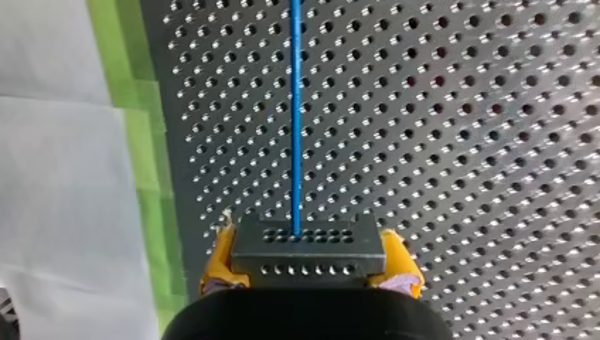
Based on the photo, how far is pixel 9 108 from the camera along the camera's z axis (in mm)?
430

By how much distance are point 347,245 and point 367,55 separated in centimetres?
23.2

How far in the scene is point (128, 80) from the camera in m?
0.38

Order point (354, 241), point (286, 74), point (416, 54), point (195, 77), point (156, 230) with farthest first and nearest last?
point (156, 230) > point (195, 77) > point (286, 74) > point (416, 54) > point (354, 241)

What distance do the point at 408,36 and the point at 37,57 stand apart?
0.33 meters

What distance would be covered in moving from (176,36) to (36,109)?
0.595 ft

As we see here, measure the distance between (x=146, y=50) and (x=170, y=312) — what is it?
0.29 metres

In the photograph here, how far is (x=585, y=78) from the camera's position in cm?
28.5

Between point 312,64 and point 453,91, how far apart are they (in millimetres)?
107

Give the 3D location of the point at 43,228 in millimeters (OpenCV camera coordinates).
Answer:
(-306, 55, 507)

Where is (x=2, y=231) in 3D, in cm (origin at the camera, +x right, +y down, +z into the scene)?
(-37.7, 6.3, 53.7)

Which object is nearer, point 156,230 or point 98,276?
point 156,230

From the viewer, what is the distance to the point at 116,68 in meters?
0.38

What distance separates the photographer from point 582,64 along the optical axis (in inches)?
11.20

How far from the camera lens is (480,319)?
38.5cm

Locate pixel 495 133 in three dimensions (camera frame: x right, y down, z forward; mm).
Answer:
(144, -36, 317)

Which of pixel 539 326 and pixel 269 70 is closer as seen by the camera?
pixel 269 70

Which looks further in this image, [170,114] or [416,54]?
[170,114]

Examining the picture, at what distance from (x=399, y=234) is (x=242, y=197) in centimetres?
14.6

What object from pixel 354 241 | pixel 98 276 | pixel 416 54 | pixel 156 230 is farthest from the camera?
pixel 98 276

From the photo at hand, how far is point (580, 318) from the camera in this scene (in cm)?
35.6

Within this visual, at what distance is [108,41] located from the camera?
366 mm

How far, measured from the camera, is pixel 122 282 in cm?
49.3
